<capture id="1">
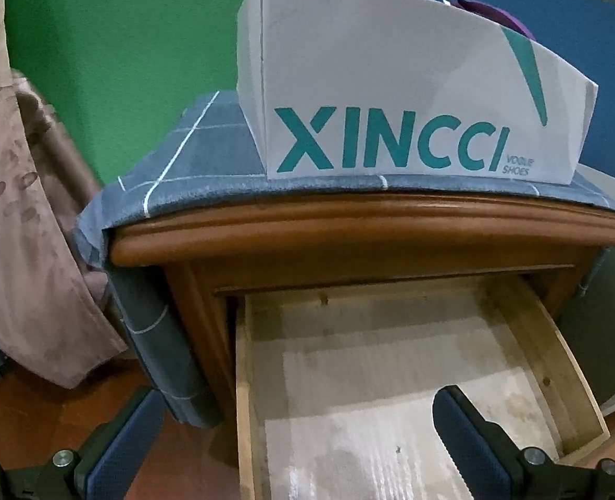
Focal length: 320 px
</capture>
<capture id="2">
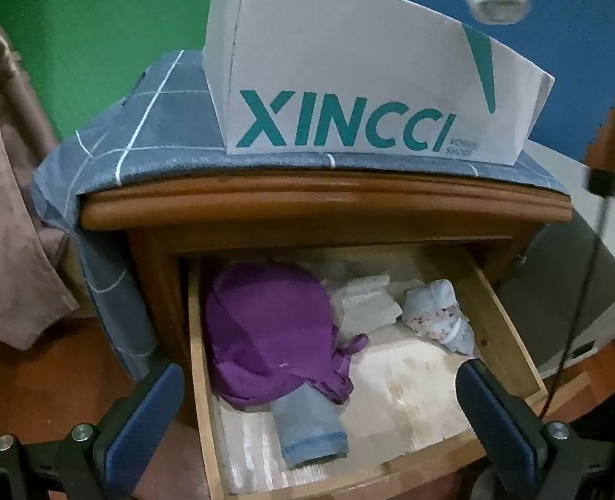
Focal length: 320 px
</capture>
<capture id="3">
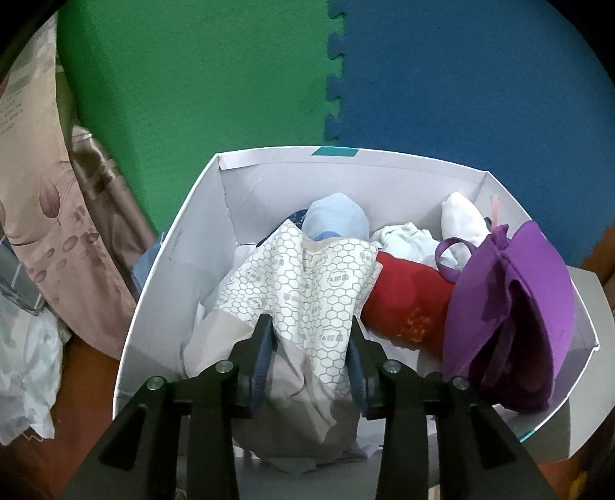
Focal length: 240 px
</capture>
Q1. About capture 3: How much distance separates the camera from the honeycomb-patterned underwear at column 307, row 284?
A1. 11.9 centimeters

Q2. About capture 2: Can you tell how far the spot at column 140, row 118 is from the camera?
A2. 21.4 centimeters

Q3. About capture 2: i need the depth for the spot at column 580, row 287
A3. 34.9 centimeters

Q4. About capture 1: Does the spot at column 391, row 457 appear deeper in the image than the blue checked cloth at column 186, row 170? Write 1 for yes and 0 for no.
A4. 1

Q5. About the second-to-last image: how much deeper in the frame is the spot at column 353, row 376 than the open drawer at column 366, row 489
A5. 18.5 centimeters

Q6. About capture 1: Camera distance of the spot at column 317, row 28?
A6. 13.0 centimeters

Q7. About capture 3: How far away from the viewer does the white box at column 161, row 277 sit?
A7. 10.5 centimeters

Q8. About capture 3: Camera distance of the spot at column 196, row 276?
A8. 14.9 centimeters

